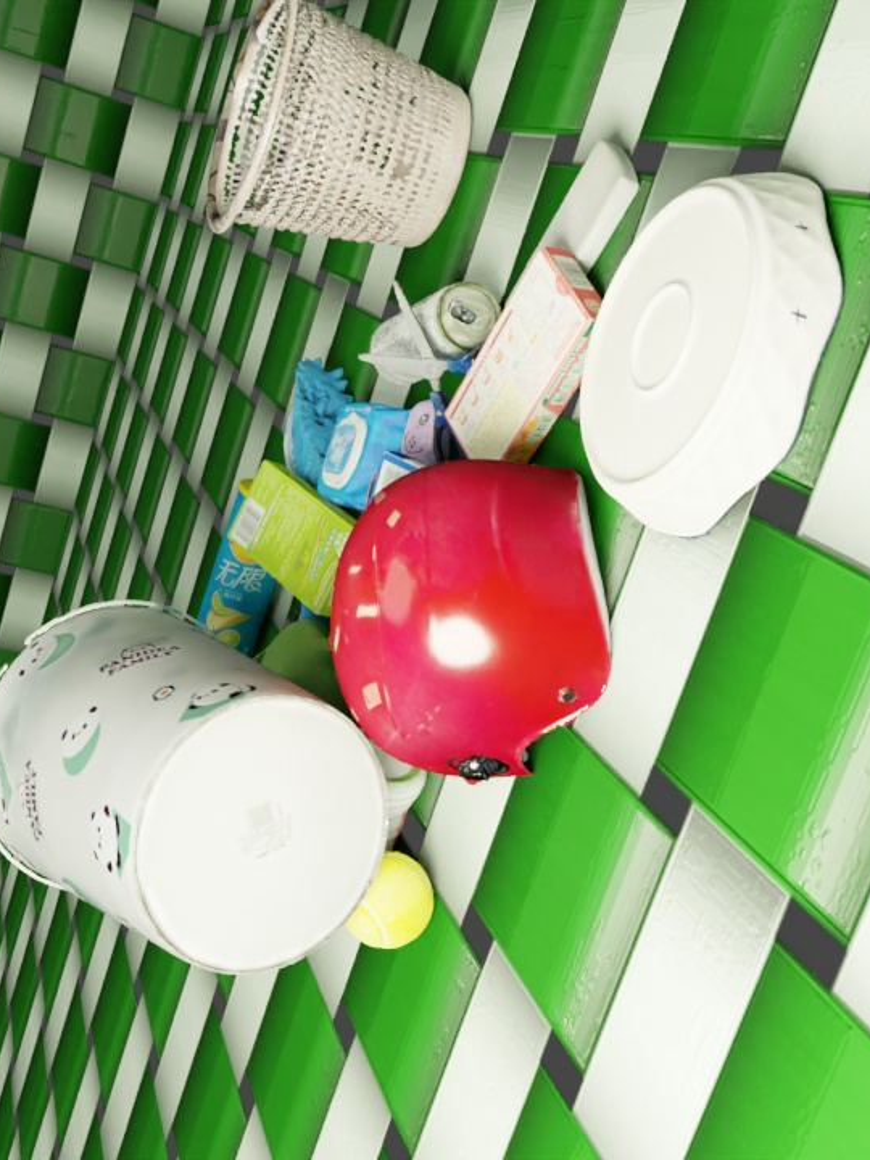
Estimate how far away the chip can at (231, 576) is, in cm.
155.5
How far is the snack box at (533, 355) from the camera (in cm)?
102.0
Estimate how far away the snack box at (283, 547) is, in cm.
135.0
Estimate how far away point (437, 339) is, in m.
1.166
